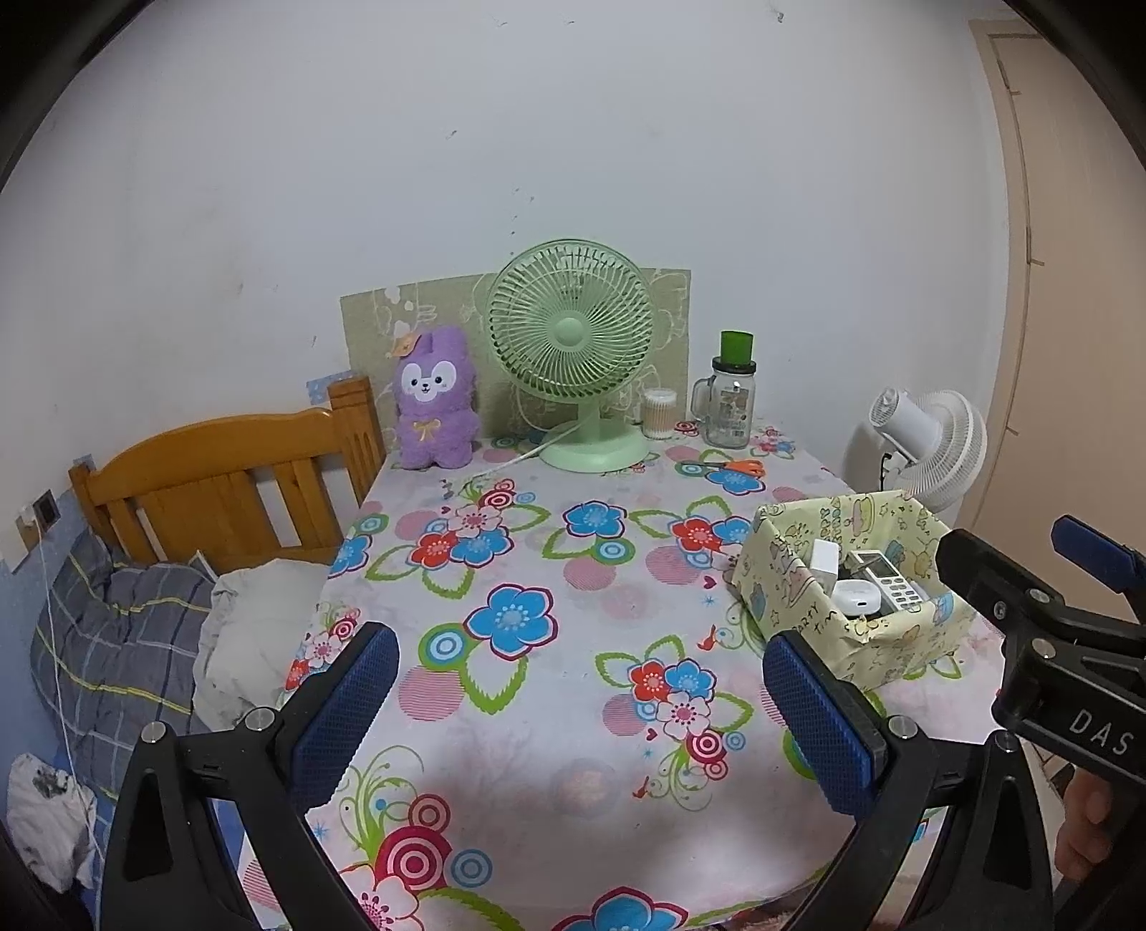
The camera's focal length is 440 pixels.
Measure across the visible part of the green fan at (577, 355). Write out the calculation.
True span ≈ 19.0 cm
Edge pixels: (496, 355), (646, 355)
Span in the image = 646 − 496 = 150 px
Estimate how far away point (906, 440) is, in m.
0.706
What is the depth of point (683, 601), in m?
0.401
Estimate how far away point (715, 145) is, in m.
0.546
